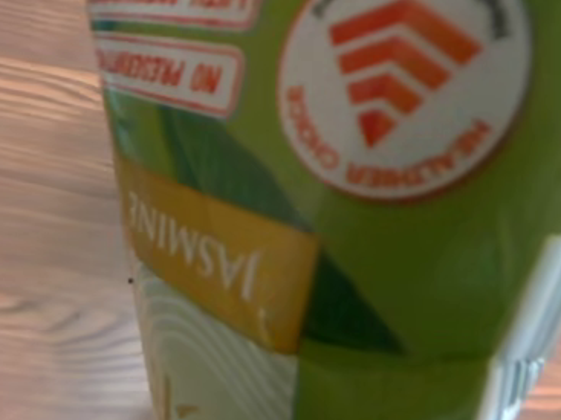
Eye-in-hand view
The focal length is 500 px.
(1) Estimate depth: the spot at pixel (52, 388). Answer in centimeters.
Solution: 36.5 centimeters
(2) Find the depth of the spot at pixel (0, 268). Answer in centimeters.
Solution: 34.6 centimeters
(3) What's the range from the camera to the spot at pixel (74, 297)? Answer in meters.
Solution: 0.351 meters
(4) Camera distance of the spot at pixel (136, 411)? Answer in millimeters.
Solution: 370 millimeters
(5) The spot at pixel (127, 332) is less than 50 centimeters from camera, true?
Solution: yes
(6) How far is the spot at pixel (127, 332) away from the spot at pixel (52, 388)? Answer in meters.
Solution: 0.075 meters
